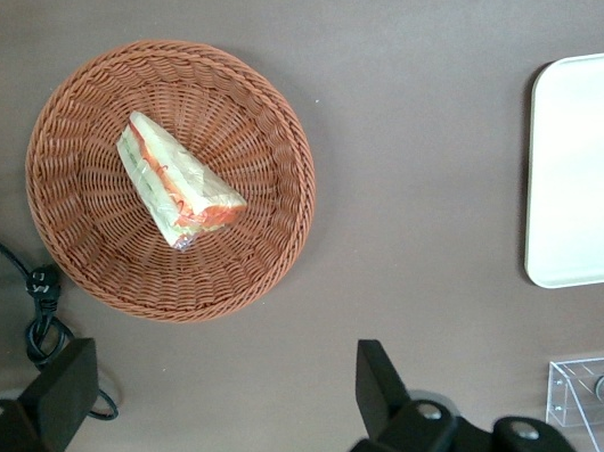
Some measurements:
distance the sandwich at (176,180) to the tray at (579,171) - 44.5 centimeters
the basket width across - 28.9 centimeters
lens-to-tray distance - 49.4 centimeters
